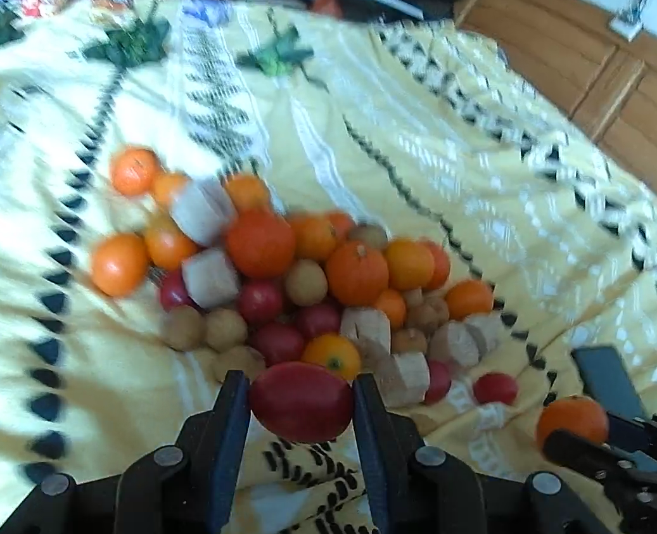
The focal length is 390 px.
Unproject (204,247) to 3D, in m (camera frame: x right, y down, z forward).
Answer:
(-0.069, -0.011, 0.211)

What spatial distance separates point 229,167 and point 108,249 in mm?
137

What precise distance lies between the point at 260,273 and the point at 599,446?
0.203 metres

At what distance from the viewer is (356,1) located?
3.717 feet

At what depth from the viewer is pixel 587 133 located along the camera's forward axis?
0.812m

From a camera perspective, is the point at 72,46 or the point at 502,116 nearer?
the point at 72,46

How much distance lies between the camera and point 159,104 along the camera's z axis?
34.7cm

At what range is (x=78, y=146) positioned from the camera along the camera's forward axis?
0.256 m

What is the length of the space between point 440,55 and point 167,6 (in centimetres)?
69.1

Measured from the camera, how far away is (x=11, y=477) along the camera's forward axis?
0.097 m

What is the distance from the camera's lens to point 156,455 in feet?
0.224

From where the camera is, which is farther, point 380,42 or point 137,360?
point 380,42

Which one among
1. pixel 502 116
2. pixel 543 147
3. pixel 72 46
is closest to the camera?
pixel 72 46

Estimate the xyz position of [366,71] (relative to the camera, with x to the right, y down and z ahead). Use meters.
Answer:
(0.087, -0.423, 0.771)

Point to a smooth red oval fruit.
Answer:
[301,408]

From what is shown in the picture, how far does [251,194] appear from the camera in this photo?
0.746 ft

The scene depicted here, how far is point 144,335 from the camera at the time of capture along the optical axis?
188mm

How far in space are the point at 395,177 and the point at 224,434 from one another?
37.9cm
